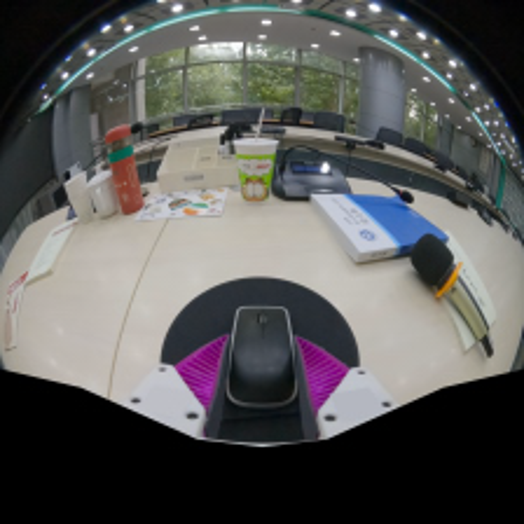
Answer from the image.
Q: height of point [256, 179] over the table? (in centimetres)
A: ~6.2 centimeters
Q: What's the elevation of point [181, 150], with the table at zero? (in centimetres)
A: ~9.6 centimeters
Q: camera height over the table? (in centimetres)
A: ~20.2 centimeters
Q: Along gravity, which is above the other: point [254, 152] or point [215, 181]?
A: Point [254, 152]
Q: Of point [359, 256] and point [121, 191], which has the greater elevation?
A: Point [121, 191]
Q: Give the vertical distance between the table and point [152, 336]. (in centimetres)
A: ~0.0 centimeters
